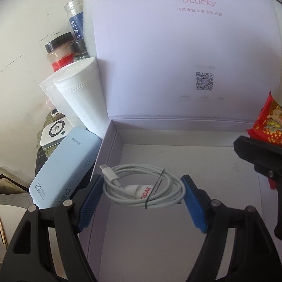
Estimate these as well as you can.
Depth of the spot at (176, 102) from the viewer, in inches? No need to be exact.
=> About 5 inches
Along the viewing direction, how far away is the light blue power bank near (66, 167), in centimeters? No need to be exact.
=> About 17 centimeters
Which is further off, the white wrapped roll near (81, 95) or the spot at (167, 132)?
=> The spot at (167, 132)
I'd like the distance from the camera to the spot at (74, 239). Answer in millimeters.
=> About 42 millimeters
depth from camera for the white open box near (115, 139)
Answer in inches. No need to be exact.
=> About 7 inches
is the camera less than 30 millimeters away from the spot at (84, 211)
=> No
